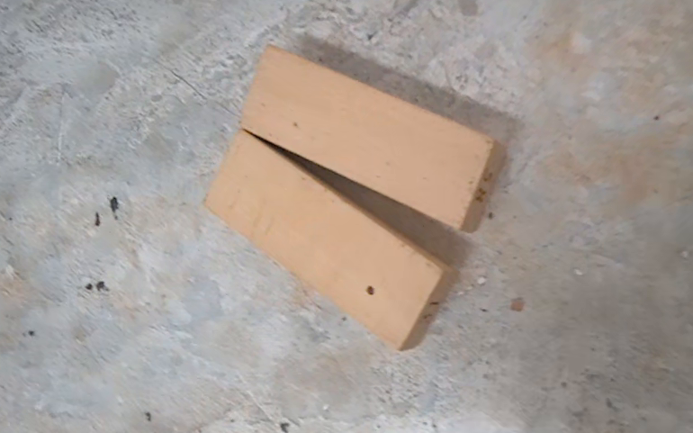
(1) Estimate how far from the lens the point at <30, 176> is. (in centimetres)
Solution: 24.8
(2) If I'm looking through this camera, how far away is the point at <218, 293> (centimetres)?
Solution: 20.8
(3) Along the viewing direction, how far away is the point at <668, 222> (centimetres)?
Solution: 14.7
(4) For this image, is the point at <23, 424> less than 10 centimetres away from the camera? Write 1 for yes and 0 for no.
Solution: 0
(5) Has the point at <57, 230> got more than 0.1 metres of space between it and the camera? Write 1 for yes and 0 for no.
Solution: 1
